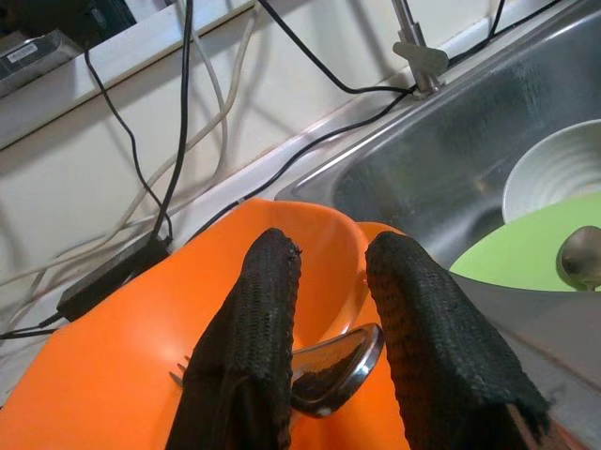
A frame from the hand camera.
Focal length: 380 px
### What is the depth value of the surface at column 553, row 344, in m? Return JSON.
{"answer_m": 0.146}

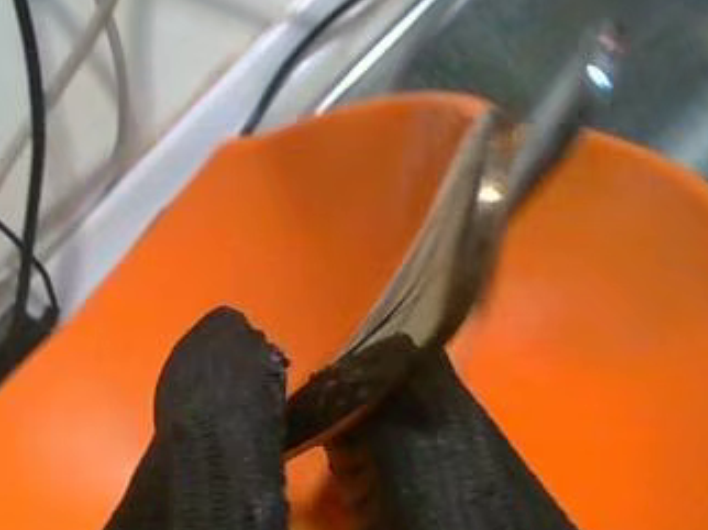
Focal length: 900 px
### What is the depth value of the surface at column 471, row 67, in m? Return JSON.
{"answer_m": 0.477}

